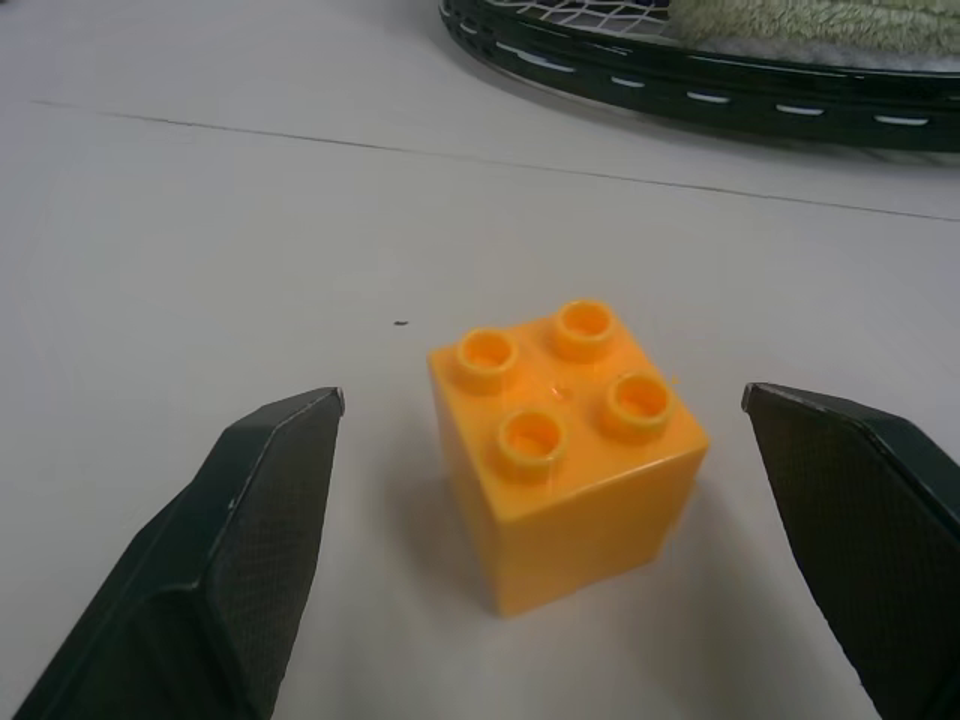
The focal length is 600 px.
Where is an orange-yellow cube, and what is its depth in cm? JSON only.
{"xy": [575, 450], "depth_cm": 8.9}
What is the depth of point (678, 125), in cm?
23.2
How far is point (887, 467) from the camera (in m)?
0.066
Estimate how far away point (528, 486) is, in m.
0.085
